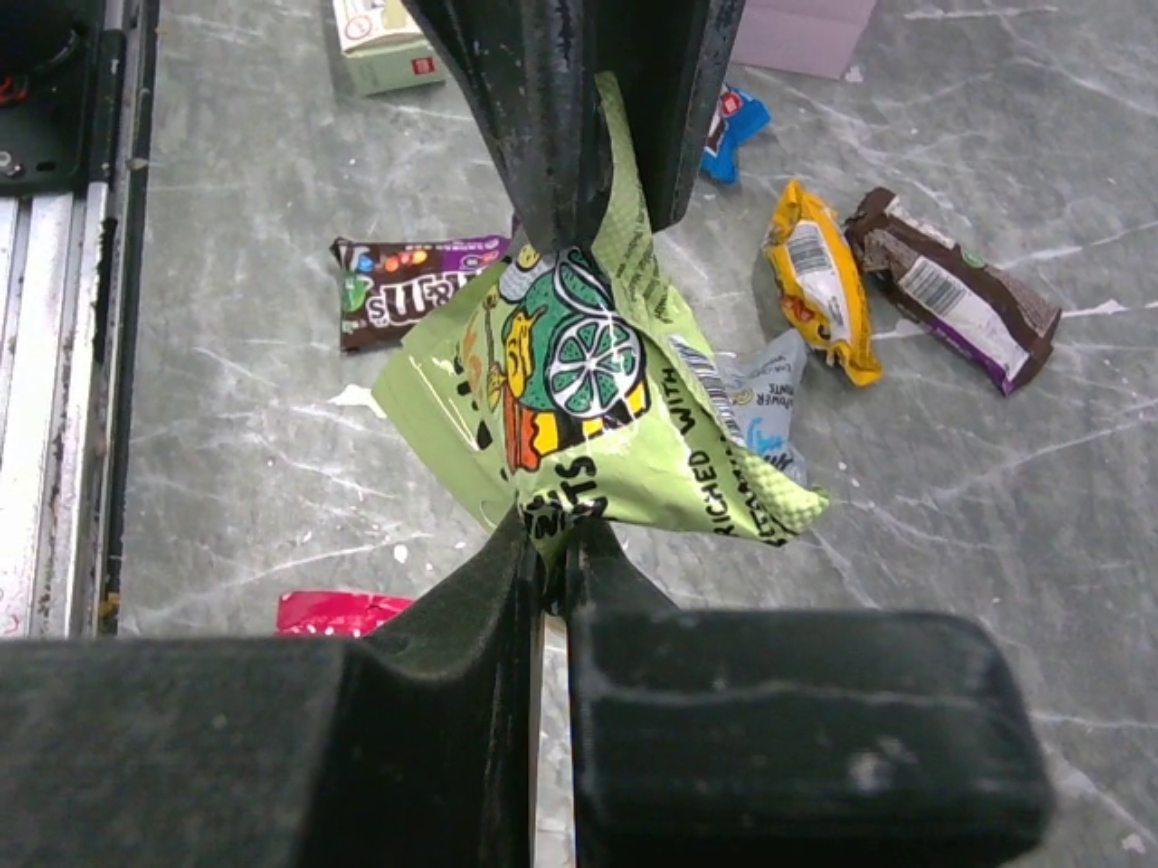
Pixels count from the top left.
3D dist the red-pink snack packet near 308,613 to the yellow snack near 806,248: 12 inches
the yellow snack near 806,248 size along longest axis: 4 inches
